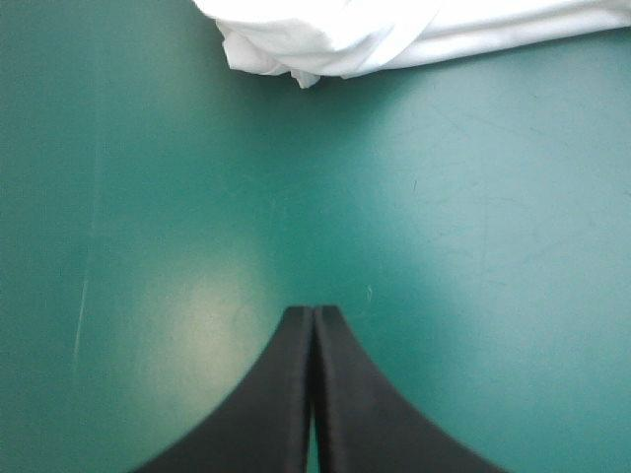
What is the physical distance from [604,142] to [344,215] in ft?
0.487

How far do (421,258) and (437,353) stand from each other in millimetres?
53

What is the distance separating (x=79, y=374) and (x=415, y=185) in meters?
0.240

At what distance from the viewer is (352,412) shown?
0.239 ft

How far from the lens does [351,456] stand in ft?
0.201

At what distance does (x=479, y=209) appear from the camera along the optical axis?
0.278m

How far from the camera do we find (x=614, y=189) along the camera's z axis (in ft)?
0.871

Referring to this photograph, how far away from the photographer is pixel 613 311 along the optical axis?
0.847ft

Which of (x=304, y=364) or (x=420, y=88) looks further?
(x=420, y=88)

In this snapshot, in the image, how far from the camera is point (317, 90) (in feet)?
1.004

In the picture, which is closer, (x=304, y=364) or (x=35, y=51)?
(x=304, y=364)

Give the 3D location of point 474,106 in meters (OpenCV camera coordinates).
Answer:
(0.096, -0.062, 0.287)

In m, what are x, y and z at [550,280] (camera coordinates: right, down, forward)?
(0.129, 0.037, 0.266)

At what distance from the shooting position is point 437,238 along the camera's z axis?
28.1cm

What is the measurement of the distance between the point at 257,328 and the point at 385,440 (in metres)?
0.236

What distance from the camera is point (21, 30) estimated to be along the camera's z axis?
360 millimetres

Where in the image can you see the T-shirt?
(394, 33)

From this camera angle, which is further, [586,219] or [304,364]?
[586,219]
